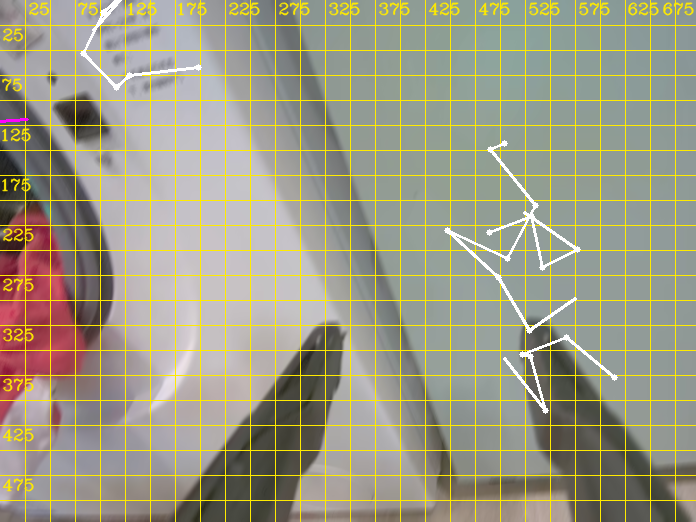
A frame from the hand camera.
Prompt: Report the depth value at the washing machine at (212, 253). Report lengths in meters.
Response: 0.28

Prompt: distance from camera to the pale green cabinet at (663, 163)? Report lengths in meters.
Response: 0.20

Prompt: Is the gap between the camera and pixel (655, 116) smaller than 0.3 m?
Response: yes

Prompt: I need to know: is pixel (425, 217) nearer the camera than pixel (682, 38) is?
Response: no

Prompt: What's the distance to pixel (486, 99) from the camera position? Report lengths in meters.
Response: 0.20

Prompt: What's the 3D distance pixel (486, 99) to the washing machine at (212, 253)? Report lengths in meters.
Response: 0.18

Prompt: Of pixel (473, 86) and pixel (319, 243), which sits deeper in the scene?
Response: pixel (319, 243)

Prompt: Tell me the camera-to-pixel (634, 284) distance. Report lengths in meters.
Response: 0.25

